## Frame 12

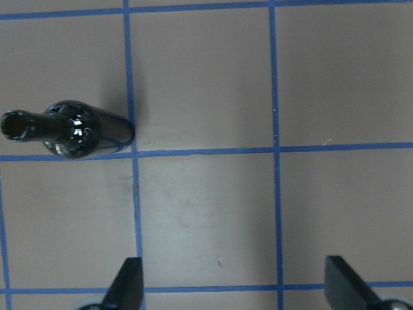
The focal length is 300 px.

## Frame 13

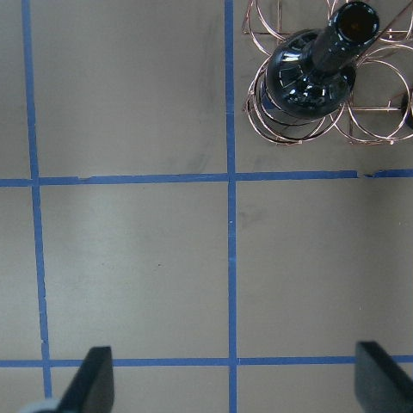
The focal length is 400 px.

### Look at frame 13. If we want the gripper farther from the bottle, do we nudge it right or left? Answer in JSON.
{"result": "left"}

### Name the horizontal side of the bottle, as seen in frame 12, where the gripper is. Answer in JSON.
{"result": "right"}

